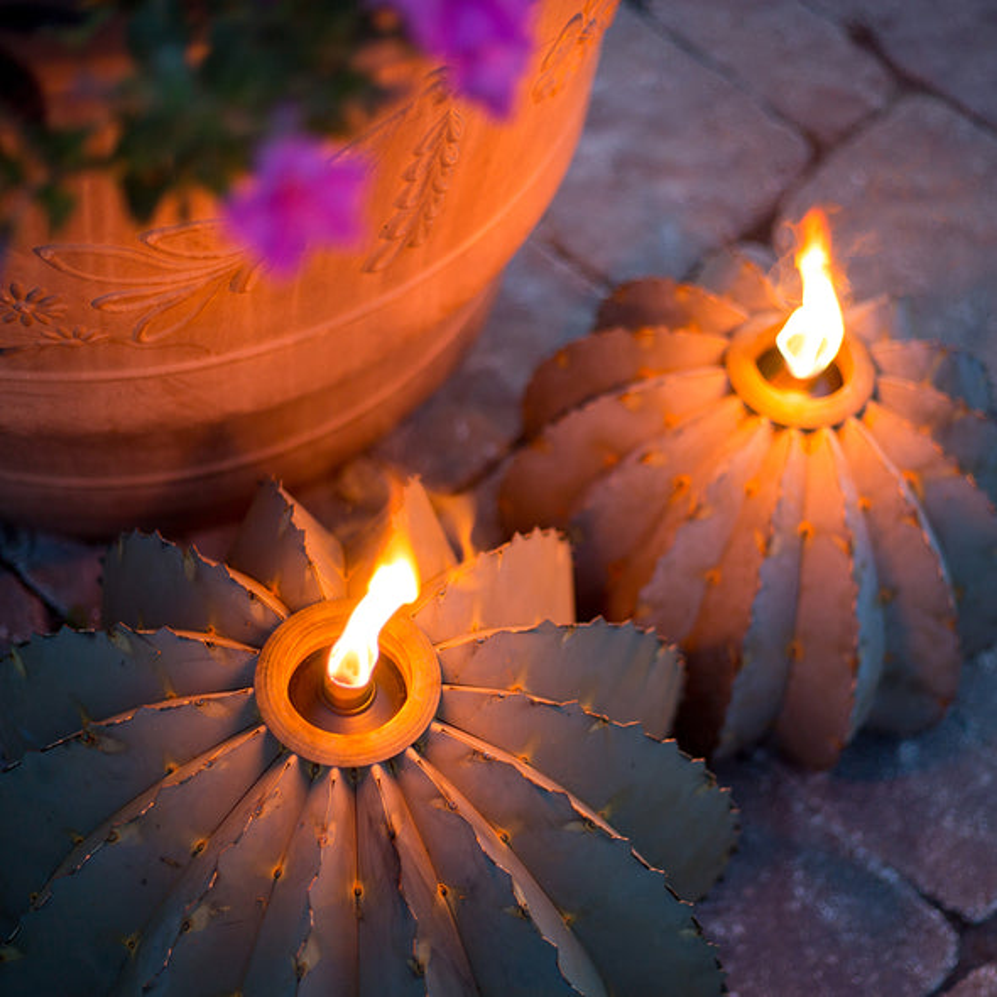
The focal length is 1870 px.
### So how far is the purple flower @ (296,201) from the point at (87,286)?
About 28.2 centimetres, straight-line.

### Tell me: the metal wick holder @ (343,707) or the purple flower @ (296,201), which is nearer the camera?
The purple flower, I think.

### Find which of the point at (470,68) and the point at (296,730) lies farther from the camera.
My answer is the point at (296,730).

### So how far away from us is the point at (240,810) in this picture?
Its depth is about 97.6 centimetres.

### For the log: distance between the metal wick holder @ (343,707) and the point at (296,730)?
I'd say 2.8 centimetres.

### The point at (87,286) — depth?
Approximately 97.4 centimetres.

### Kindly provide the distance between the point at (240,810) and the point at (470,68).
Somewhere around 43.3 centimetres.

